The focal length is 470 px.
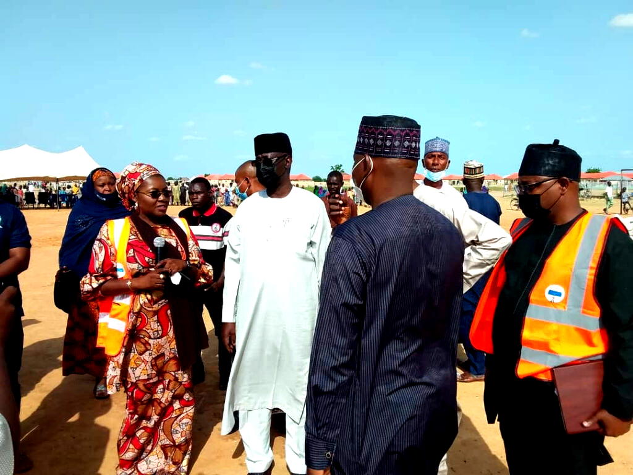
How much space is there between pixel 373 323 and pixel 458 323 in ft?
1.72

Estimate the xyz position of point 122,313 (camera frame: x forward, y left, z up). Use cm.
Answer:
(318, 130, -51)

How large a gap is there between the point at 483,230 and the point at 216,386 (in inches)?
133

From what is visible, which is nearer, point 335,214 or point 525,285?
point 525,285

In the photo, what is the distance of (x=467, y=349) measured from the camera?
5.36 meters

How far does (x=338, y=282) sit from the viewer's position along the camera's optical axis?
1622 millimetres

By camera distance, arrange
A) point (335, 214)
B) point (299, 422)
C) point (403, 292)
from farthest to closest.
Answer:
point (335, 214), point (299, 422), point (403, 292)

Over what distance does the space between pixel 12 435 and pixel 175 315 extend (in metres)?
1.82

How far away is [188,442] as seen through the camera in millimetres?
3471

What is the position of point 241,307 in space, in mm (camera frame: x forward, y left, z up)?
(3268, 519, -485)

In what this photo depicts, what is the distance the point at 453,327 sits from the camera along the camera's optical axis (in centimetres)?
192

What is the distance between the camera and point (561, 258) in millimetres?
2252

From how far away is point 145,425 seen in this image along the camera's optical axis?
3.36 m

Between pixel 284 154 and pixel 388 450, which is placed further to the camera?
pixel 284 154

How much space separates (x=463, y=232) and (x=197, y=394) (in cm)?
328

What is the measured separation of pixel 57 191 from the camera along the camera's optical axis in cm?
2970

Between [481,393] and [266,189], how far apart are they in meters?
3.24

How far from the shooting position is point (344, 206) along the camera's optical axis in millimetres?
5887

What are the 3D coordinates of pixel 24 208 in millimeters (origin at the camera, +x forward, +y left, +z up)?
(31281, 19317, 1942)

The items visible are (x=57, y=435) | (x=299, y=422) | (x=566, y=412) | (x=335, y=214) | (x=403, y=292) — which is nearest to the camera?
(x=403, y=292)

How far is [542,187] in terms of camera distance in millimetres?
2410

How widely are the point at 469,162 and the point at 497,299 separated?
416 cm
